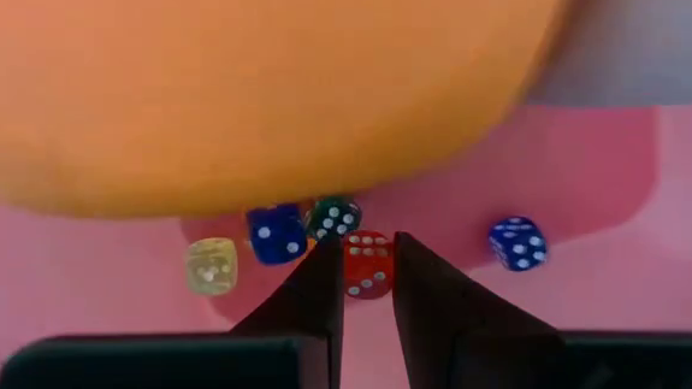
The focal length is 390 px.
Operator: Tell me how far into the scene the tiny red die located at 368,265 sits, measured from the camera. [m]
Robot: 0.098 m
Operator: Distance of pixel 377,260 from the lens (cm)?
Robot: 9.9 cm
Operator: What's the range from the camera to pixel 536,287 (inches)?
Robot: 5.9 in
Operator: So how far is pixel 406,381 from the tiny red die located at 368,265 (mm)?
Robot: 75 mm
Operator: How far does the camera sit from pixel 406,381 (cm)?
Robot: 14.9 cm
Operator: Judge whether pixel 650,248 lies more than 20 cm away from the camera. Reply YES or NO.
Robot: NO
